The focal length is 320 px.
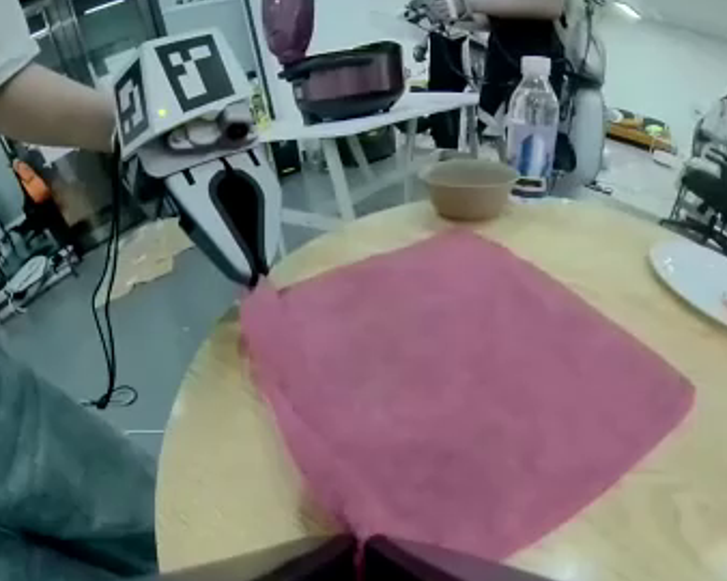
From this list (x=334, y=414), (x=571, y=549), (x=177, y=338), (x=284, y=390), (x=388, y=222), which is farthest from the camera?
(x=177, y=338)

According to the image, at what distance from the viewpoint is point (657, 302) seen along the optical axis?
0.230 m

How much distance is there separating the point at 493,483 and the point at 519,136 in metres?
0.393

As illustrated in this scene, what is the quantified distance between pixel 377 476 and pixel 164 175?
0.823ft

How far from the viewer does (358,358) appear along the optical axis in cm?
21.8

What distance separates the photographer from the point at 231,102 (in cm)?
23.7

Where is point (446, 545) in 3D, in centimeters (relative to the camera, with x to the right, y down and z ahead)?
(3.8, 11.2, 11.2)

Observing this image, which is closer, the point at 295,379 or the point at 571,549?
the point at 571,549

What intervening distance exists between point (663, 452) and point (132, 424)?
1.548 metres

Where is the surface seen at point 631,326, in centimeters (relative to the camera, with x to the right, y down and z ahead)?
(20.8, 1.6, 21.0)

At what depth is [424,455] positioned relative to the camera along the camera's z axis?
152 mm

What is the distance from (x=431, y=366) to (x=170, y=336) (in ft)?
5.490

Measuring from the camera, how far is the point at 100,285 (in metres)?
2.225

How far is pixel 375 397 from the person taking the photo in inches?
7.43

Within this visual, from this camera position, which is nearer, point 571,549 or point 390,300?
point 571,549

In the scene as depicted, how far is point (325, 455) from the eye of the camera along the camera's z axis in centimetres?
16.0

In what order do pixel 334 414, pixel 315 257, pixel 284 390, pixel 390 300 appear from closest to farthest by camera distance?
pixel 334 414 < pixel 284 390 < pixel 390 300 < pixel 315 257

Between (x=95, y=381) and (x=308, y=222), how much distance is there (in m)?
1.349

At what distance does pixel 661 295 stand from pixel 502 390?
202mm

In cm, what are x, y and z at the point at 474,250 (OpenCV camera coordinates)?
(11.0, -4.2, 32.1)

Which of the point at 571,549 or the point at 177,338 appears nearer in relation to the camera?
the point at 571,549

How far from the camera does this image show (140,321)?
5.541 feet

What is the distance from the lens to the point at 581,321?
0.220 m
